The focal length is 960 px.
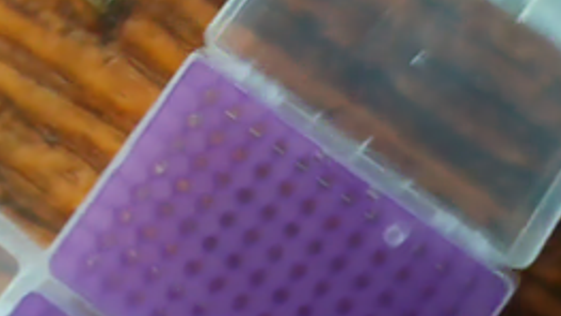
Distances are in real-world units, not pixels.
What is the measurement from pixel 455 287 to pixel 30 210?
15.0 centimetres

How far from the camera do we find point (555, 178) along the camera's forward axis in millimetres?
335

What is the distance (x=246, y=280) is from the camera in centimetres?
29.6

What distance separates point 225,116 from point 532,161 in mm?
113

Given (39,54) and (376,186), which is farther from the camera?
(39,54)

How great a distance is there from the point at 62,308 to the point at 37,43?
3.83 inches

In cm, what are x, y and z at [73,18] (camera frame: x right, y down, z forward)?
(-7.3, -4.9, 33.9)

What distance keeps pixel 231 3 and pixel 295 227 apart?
0.08m

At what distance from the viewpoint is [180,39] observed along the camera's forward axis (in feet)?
1.11

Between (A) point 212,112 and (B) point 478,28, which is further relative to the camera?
(B) point 478,28

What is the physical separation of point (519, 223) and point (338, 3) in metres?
0.10

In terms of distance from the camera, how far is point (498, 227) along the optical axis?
336 mm

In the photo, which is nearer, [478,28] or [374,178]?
[374,178]

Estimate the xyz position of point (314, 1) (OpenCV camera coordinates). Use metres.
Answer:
(0.012, -0.055, 0.336)

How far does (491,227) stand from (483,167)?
0.02m

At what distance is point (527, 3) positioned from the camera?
334mm

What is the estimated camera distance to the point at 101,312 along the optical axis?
0.975ft

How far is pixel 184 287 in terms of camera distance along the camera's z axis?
0.30 meters

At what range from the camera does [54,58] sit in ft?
1.11

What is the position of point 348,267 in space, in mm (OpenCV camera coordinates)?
(21, 33, 295)

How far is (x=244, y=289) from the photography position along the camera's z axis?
296 mm
